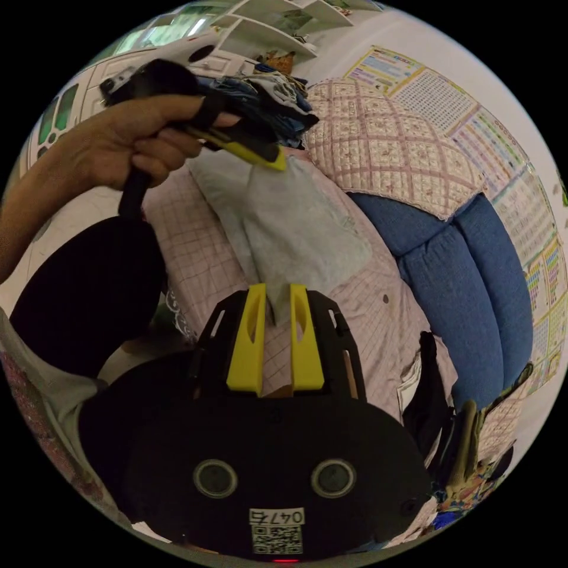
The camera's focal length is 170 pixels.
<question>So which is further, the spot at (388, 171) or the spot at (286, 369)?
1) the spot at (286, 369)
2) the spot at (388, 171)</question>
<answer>2</answer>
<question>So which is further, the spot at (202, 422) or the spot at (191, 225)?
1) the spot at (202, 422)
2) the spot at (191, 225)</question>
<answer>2</answer>
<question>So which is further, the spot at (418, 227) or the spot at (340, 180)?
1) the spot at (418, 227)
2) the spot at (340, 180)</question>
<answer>2</answer>
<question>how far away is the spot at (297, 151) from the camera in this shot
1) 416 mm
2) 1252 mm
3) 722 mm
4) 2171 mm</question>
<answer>3</answer>
